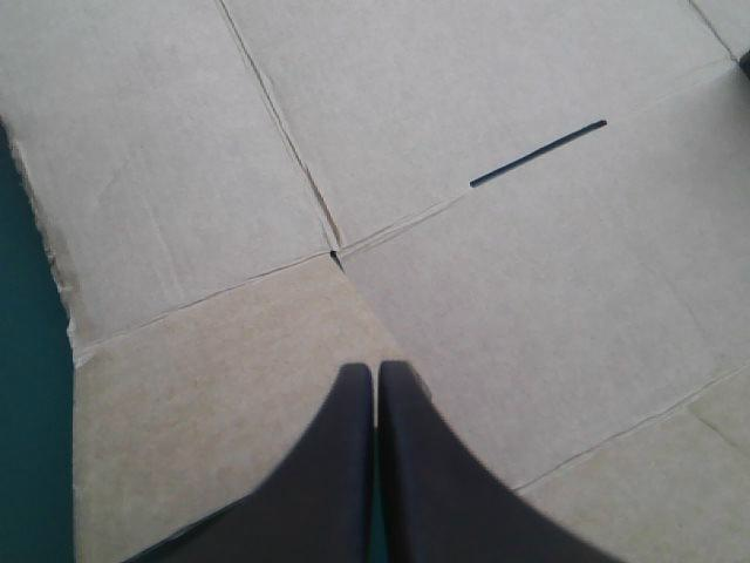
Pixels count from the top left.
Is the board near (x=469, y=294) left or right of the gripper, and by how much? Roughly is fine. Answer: Right 0.04 m.
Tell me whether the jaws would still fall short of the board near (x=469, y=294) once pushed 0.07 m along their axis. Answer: Yes.
